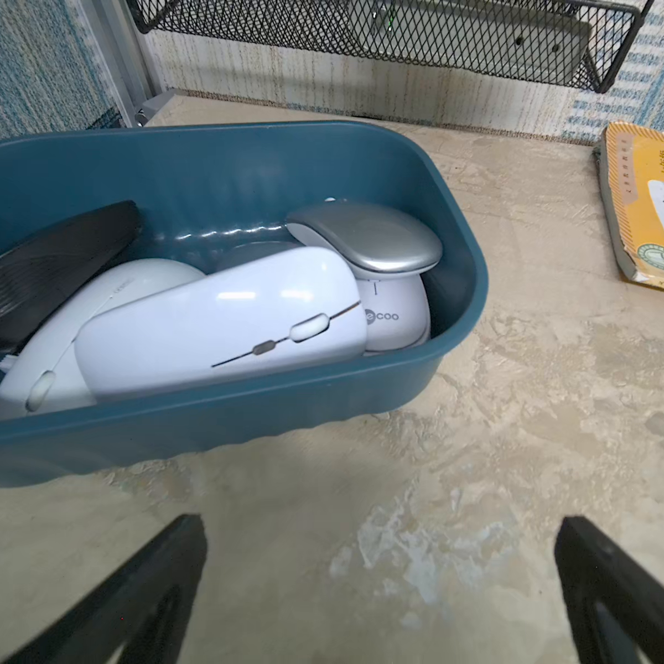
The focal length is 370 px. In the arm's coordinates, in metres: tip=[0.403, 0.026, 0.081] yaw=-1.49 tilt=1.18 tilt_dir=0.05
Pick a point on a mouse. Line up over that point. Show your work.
Mouse: at (267, 316)
Going straight down, the gripper lands at: (371, 577)
Offset right in the picture ≈ -0.044 m
Offset up in the picture ≈ 0.068 m
Picture right, in the arm's axes = (cos(yaw), sin(yaw)) = (cos(-1.49), sin(-1.49)) = (0.081, -0.997)
Picture up, in the arm's axes = (-sin(yaw), cos(yaw)) = (0.997, 0.081)
Move = offset right × picture right + offset up × picture up = -0.044 × (0.081, -0.997) + 0.068 × (0.997, 0.081) = (0.064, 0.049) m
Target = tip + move = (0.403, 0.026) + (0.064, 0.049) = (0.467, 0.075) m
Distance to move = √(0.064² + 0.049²) = 0.081 m
Already lined up (within 0.02 m)? 0.081 ≥ 0.02, so no
